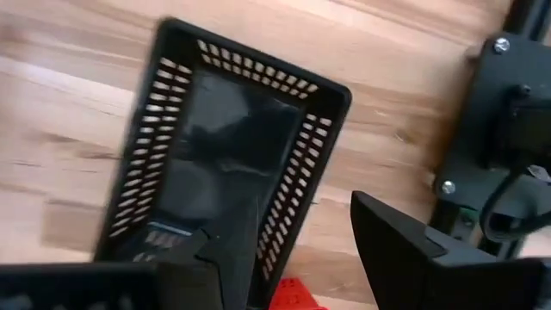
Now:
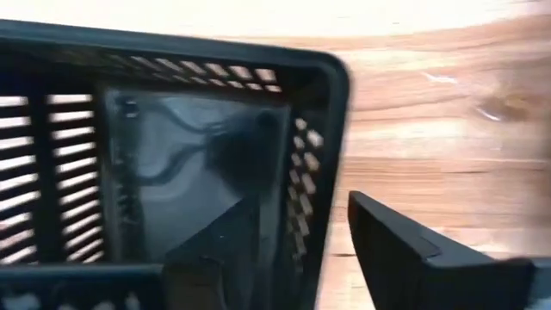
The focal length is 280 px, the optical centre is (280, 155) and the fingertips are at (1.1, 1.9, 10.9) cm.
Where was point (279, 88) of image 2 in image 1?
[306, 96]
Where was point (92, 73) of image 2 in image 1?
[195, 59]
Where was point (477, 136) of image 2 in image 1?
[391, 147]
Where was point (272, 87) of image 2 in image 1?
[303, 94]
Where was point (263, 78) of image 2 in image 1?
[308, 89]
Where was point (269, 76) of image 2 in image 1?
[313, 89]
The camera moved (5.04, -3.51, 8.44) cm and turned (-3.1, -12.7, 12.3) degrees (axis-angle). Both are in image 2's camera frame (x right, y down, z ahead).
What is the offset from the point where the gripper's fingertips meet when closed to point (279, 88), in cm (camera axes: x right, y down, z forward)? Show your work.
In image 1: (306, 96)
Lens distortion: small
Without the rotation = (306, 96) rotated by (3.1, 12.7, -12.3) degrees = (355, 66)
Shift in x = 355 - 279 = 76 px
Pixels from centre = 355 - 280 = 75 px
Depth = (focal length * move right - pixels from centre * move ahead) / shift = (280 * 5.04 - 75 * 8.44) / 76 = (1411.2 - 633) / 76 = 778.2 / 76 = 10.2 cm
Right of the camera = (x - centre x) * depth / focal length = (279 - 280) * 10.2 / 280 = 0.0 cm
Down from the camera = (y - centre y) * depth / focal length = (88 - 155) * 10.2 / 280 = -2.4 cm
Offset = (right, down, depth) - fingertips = (0.0, -2.4, 10.2) - (1.1, 1.9, 10.9) = (-1.1, -4.3, -0.7) cm
Between the fingers? no
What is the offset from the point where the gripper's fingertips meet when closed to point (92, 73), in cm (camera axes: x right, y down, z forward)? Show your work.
In image 1: (195, 59)
Lens distortion: small
Without the rotation = (195, 59) rotated by (3.1, 12.7, -12.3) degrees = (239, 60)
Shift in x = 239 - 92 = 147 px
Pixels from centre = 239 - 280 = -41 px
Depth = (focal length * move right - pixels from centre * move ahead) / shift = (280 * 5.04 - (-41) * 8.44) / 147 = (1411.2 - (-346.04)) / 147 = 1757.24 / 147 = 12.0 cm
Right of the camera = (x - centre x) * depth / focal length = (92 - 280) * 12.0 / 280 = -8.1 cm
Down from the camera = (y - centre y) * depth / focal length = (73 - 155) * 12.0 / 280 = -3.5 cm
Offset = (right, down, depth) - fingertips = (-8.1, -3.5, 12.0) - (1.1, 1.9, 10.9) = (-9.2, -5.4, 1.1) cm
Between the fingers? no
